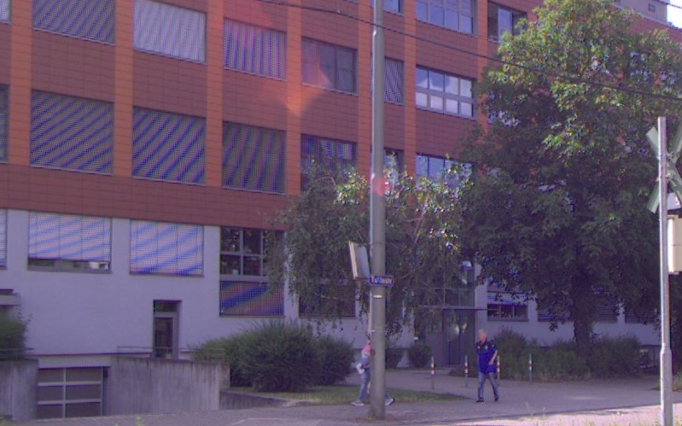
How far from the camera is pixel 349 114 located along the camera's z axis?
39693 mm

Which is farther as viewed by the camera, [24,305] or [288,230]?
[24,305]

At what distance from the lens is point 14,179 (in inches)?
1267

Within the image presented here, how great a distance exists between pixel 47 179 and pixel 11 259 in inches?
120

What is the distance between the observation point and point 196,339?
93.5 feet

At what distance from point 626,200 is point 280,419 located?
1621 cm

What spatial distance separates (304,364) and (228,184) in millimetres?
14676

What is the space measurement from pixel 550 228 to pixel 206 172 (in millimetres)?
14885

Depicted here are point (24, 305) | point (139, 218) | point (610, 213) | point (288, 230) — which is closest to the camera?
point (288, 230)

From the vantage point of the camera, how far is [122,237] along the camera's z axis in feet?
111

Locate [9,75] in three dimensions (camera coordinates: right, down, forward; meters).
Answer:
(-11.47, -4.56, 32.54)

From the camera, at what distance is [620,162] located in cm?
2680

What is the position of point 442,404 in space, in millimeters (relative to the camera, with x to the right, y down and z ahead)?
(2103, 3784, 17011)

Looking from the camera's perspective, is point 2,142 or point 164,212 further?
point 164,212

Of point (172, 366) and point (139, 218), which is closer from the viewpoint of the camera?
point (172, 366)

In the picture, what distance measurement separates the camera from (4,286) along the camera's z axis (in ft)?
105

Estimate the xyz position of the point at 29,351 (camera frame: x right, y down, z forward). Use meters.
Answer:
(-11.01, 4.85, 32.05)

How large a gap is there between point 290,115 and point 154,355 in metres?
13.4

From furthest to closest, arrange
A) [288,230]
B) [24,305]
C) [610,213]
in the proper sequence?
[24,305], [610,213], [288,230]

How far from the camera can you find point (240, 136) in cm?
3703

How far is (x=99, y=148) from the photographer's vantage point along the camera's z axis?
34.0 metres

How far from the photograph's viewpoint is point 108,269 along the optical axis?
33533 mm

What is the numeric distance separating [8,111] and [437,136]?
19122 millimetres
